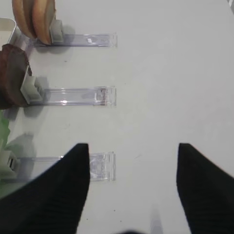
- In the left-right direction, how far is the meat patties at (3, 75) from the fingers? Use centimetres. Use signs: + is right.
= -14.4
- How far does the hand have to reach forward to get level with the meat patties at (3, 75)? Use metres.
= 0.159
